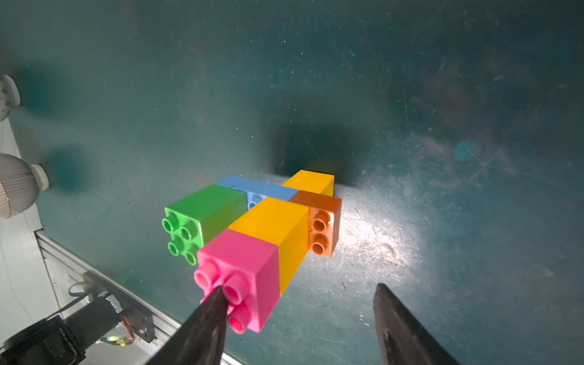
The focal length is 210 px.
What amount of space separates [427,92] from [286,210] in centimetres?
12.2

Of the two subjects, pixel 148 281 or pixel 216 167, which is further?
pixel 148 281

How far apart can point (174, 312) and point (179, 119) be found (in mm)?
293

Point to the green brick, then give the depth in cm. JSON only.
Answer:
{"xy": [211, 205], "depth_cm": 12.8}

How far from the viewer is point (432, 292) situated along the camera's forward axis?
0.575ft

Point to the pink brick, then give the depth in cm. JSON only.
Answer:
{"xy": [247, 263], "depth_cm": 8.5}

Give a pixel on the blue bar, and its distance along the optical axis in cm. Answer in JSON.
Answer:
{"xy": [256, 185], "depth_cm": 15.2}

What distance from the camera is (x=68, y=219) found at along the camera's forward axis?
428 millimetres

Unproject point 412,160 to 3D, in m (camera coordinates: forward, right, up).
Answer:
(0.157, 0.090, 0.016)

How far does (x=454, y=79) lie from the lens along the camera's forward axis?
136 millimetres

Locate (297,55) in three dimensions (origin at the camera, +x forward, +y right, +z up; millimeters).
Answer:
(172, 5, 98)

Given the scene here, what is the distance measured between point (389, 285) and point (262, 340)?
0.19m

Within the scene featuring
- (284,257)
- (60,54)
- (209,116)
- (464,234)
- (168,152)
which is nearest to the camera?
(284,257)

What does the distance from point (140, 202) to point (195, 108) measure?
17.8 cm

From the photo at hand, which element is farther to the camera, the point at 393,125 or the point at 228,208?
the point at 393,125

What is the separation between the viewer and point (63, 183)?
0.40m

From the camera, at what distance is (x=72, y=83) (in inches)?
12.24

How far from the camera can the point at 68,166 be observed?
375 mm

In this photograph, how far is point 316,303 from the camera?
227mm

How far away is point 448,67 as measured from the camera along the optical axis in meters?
0.14
